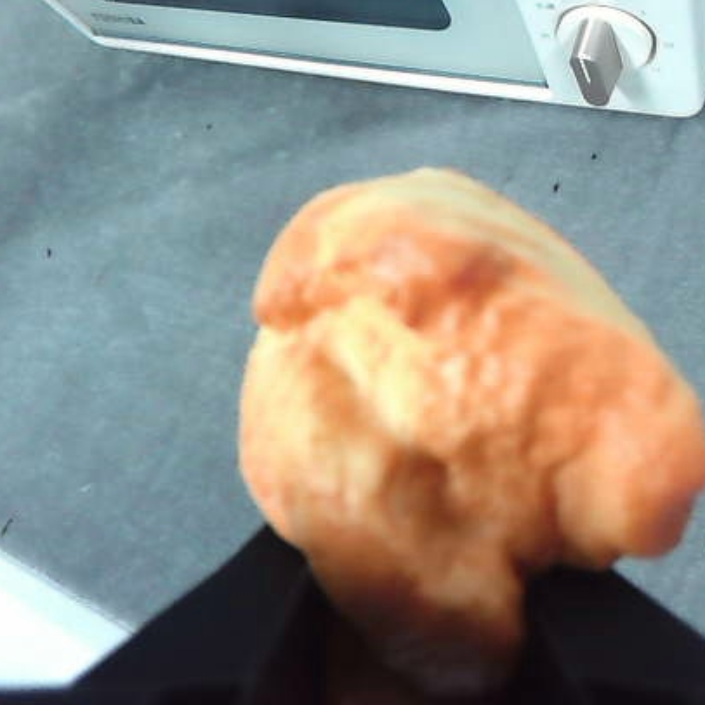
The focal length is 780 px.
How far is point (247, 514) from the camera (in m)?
0.37
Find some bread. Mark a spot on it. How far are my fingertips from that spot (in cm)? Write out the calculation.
Where the fingertips would meet: pixel (416, 473), depth ≈ 12.3 cm
Bread: pixel (466, 412), depth ≈ 7.6 cm
Forward = object depth − fingertip depth = 7.6 − 12.3 = -4.7 cm
Right of the fingertips ≈ 0.4 cm
Down from the fingertips ≈ -1.7 cm
Total distance = √(forward² + right² + down²) = √((-4.7)² + 0.4² + (-1.7)²) = 5.0 cm
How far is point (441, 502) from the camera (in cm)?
7.7
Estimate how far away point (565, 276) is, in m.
0.09
